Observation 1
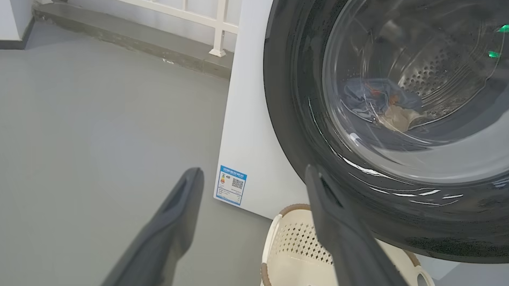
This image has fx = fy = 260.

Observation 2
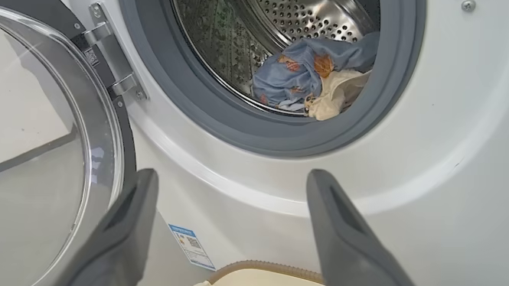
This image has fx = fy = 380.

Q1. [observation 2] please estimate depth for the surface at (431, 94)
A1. 12.0 inches

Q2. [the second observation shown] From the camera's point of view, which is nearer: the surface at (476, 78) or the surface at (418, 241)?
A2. The surface at (476, 78)

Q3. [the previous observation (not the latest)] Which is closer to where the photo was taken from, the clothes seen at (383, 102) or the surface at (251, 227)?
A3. The clothes seen at (383, 102)

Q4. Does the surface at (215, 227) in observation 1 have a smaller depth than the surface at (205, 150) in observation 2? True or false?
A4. False

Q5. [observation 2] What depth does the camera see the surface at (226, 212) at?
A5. 20.7 inches

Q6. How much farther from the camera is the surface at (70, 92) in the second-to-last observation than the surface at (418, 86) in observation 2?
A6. 25.2 inches

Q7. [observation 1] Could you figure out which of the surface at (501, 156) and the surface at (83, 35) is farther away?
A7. The surface at (83, 35)

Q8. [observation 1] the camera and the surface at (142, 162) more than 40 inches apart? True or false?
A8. False

